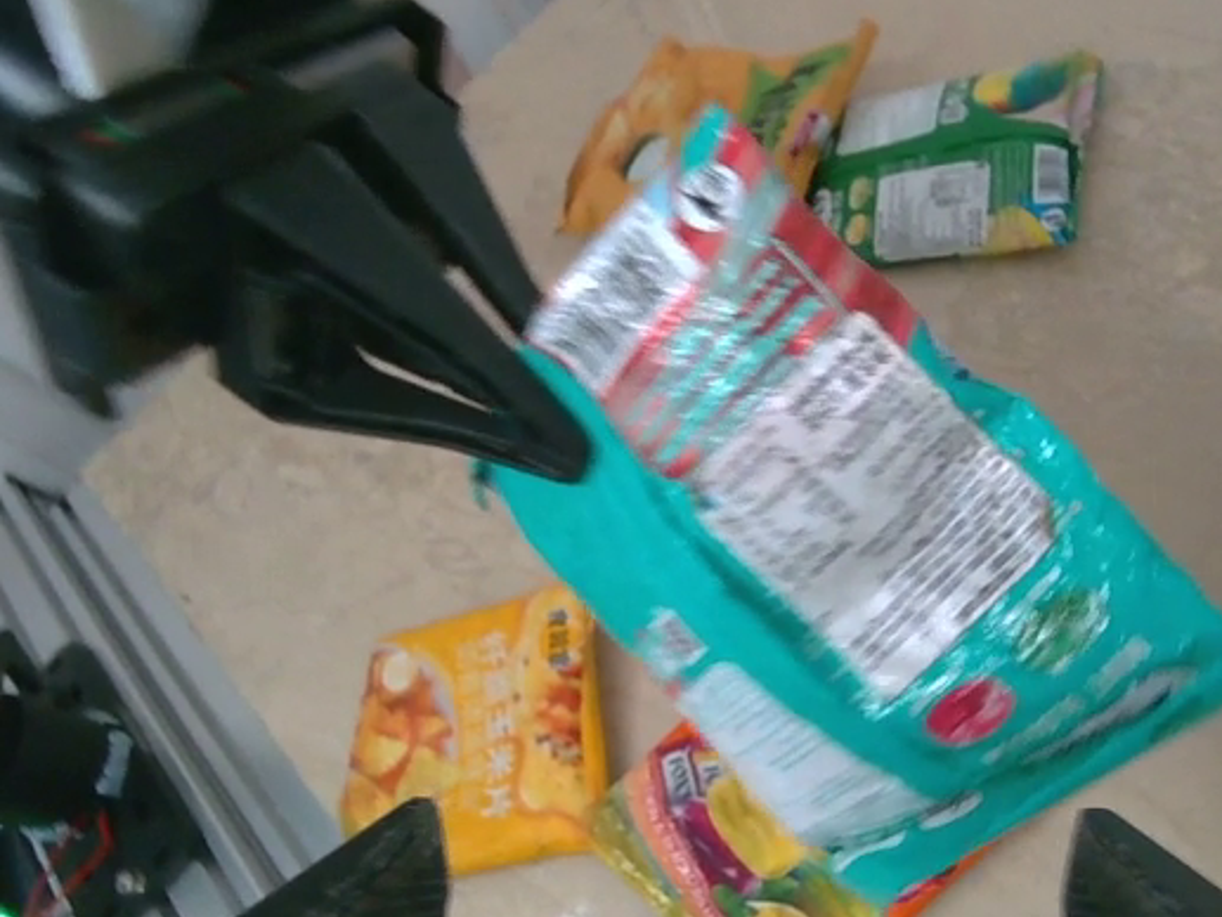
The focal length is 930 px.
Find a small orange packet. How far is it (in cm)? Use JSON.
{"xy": [481, 719], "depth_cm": 44.3}
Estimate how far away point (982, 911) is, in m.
0.35
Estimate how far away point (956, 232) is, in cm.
47.9
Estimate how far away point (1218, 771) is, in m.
0.34
